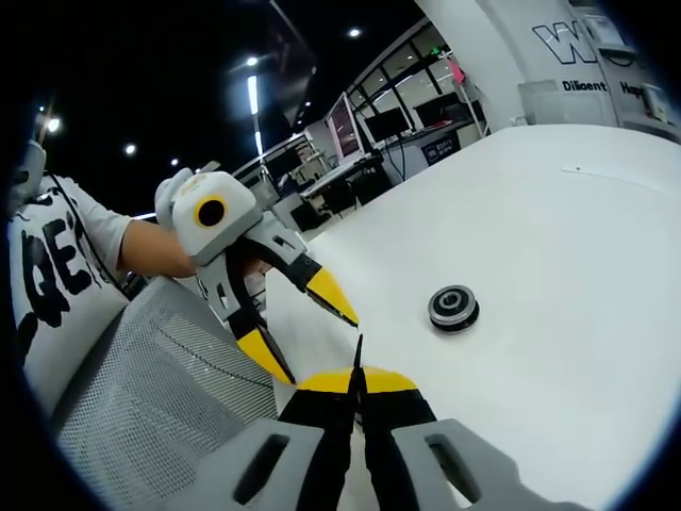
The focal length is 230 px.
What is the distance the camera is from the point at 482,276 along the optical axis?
0.199 meters

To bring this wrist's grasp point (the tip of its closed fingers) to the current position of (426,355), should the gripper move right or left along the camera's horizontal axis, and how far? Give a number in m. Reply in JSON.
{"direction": "right", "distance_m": 0.057}

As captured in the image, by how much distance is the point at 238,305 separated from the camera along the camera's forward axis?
0.523ft

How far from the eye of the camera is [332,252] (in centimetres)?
44.8

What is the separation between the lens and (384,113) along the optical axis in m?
2.141

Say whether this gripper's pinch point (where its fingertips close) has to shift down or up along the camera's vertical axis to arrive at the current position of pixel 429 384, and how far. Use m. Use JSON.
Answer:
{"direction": "down", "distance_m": 0.028}

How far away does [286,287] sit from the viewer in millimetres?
423

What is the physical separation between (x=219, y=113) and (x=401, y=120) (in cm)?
273.1

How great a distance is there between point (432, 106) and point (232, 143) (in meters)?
3.696

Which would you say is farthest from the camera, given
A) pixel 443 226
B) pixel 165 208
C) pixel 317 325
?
pixel 443 226

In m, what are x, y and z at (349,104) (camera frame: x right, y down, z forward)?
(-0.002, -0.516, 0.611)

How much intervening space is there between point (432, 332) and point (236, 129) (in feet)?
14.805

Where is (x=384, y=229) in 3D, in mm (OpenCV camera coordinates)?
(65, -61, 417)

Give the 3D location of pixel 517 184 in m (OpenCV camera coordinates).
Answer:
(0.294, -0.136, 0.299)

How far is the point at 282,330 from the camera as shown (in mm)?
305

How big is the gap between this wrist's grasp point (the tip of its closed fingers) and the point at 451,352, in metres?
0.080

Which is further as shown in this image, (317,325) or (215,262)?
(317,325)

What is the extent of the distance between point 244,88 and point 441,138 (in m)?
2.793

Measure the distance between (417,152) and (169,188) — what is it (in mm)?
2016

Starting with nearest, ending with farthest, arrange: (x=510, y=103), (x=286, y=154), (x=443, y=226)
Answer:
1. (x=443, y=226)
2. (x=510, y=103)
3. (x=286, y=154)

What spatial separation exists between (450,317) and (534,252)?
12.5cm

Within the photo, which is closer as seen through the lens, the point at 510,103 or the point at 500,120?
the point at 510,103

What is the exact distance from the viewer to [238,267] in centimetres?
20.4

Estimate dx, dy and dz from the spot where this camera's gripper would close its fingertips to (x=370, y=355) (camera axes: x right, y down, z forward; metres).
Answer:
(0.015, 0.024, 0.070)

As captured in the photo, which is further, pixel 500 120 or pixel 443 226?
pixel 500 120

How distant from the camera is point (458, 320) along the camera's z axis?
15.8 cm

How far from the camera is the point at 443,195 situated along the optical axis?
415 mm
